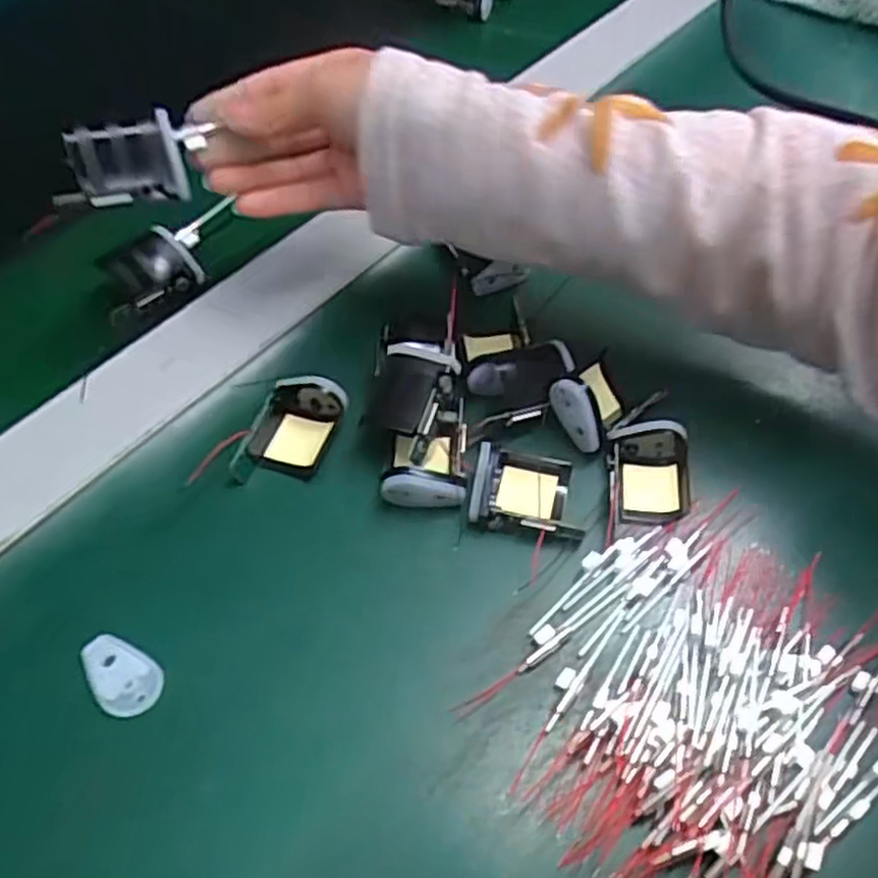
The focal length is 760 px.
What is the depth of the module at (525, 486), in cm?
33.4
